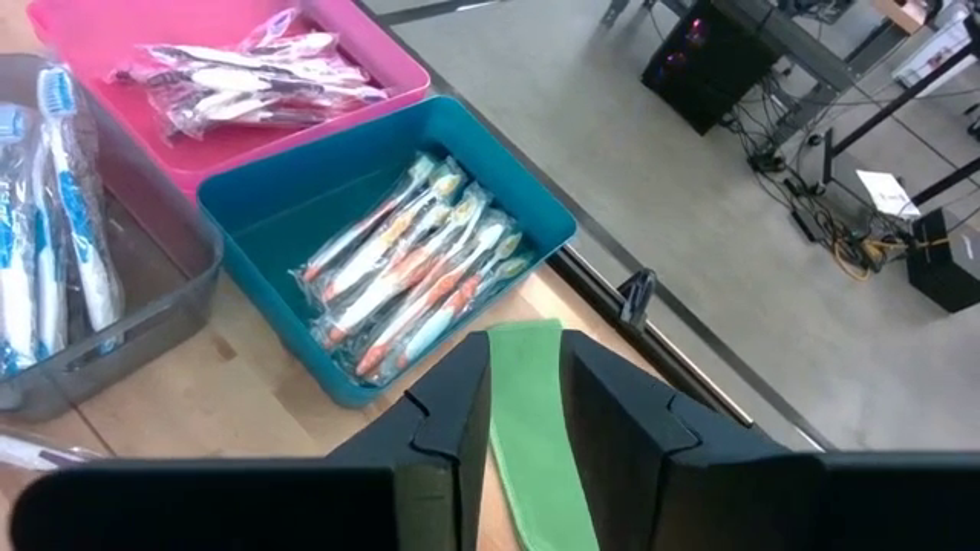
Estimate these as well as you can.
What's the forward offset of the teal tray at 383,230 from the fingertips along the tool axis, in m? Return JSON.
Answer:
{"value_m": 0.302}
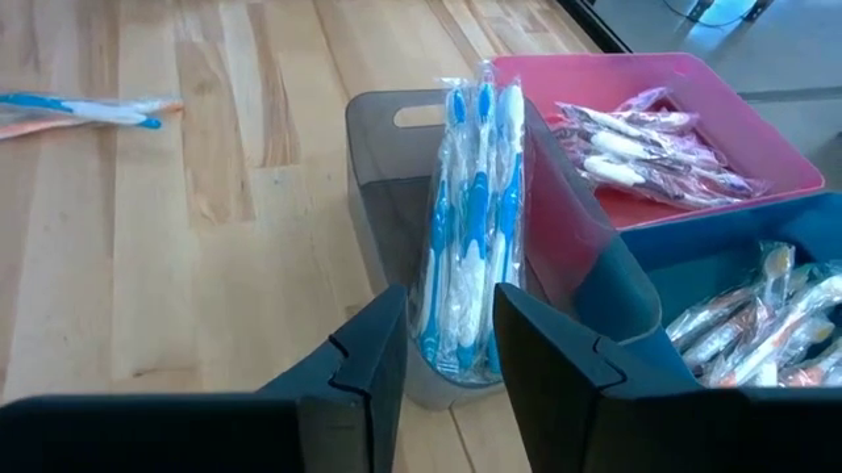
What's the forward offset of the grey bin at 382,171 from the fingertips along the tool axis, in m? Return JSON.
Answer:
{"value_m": 0.237}
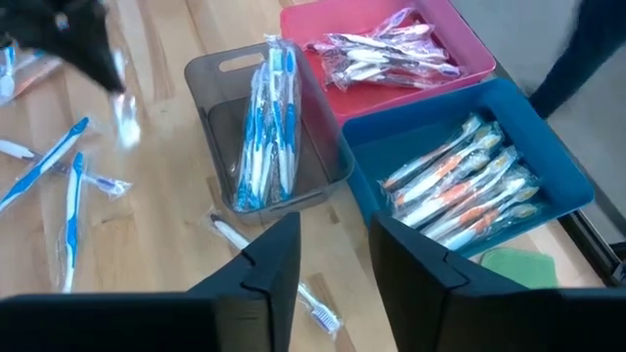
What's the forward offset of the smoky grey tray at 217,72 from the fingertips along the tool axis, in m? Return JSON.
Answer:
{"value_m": 0.304}
